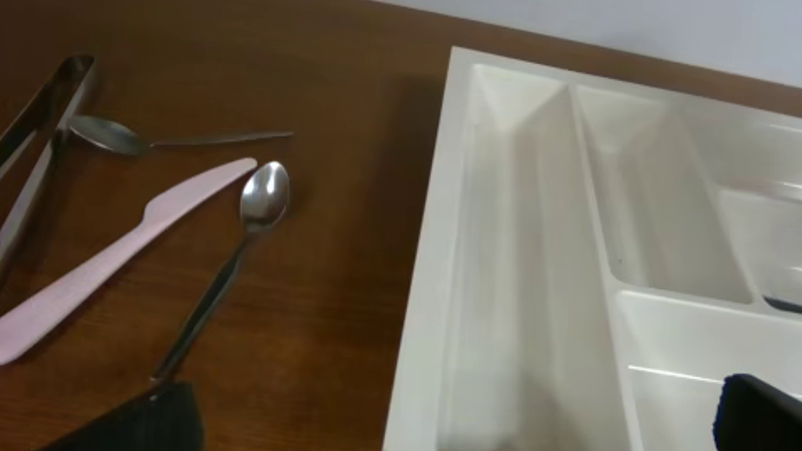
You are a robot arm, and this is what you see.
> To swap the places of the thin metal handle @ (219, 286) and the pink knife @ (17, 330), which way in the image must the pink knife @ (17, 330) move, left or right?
Right
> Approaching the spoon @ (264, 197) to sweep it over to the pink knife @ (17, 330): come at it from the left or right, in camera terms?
Right
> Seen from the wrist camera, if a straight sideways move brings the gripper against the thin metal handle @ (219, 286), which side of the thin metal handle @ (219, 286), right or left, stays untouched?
Left
